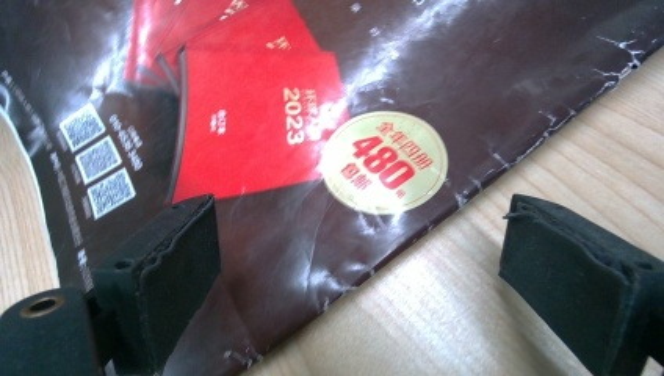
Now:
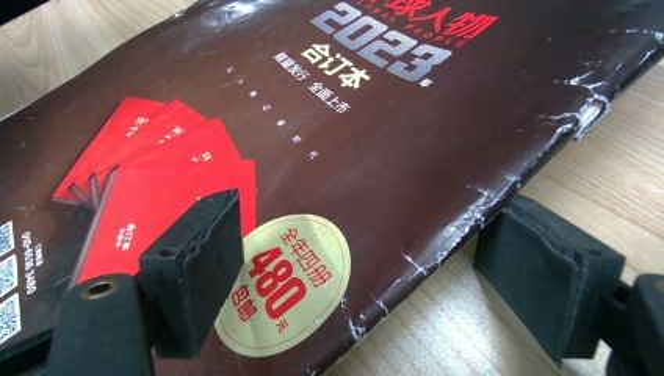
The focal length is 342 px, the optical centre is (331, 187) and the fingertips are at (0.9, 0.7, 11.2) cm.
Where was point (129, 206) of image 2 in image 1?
[213, 93]
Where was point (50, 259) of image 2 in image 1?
[150, 140]
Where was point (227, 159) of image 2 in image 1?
[305, 48]
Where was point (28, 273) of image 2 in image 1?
[130, 152]
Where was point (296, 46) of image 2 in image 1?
out of view
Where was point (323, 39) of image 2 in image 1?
out of view
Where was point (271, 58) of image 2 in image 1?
out of view
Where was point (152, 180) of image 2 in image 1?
[229, 67]
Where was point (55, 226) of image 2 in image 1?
[142, 109]
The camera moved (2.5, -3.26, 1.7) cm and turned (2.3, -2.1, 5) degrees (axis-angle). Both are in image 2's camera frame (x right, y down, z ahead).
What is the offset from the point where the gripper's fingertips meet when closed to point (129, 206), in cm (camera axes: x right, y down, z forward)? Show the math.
In image 1: (213, 93)
Lens distortion: small
Without the rotation = (213, 93) rotated by (-2.3, 2.1, -5) degrees = (221, 118)
Parallax in x = 221 − 129 = 92 px
Pixels from centre = 221 − 331 = -110 px
Depth = (focal length × move right − pixels from centre × move ahead) ÷ parallax = (342 × 2.5 − (-110) × 1.7) ÷ 92 = (855 − (-187)) ÷ 92 = 1042 ÷ 92 = 11.3 cm
Right of the camera = (x − centre x) × depth ÷ focal length = (129 − 331) × 11.3 ÷ 342 = -6.7 cm
Down from the camera = (y − centre y) × depth ÷ focal length = (206 − 187) × 11.3 ÷ 342 = 0.6 cm
From the fingertips = (right, down, depth) − fingertips = (-6.7, 0.6, 11.3) − (0.9, 0.7, 11.2) = (-7.6, -0.1, 0.1) cm
Would closing now pinch that exact spot? no
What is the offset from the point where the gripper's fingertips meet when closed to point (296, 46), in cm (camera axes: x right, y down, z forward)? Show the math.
In image 1: out of view, so can't triangulate
Depth by eye ≈ 16.6 cm
Right of the camera = (x − centre x) × depth ÷ focal length = (296 − 331) × 16.6 ÷ 342 = -1.7 cm
Down from the camera = (y − centre y) × depth ÷ focal length = (46 − 187) × 16.6 ÷ 342 = -6.8 cm
From the fingertips = (right, down, depth) − fingertips = (-1.7, -6.8, 16.6) − (0.9, 0.7, 11.2) = (-2.6, -7.5, 5.4) cm
Would closing now pinch that exact spot? no
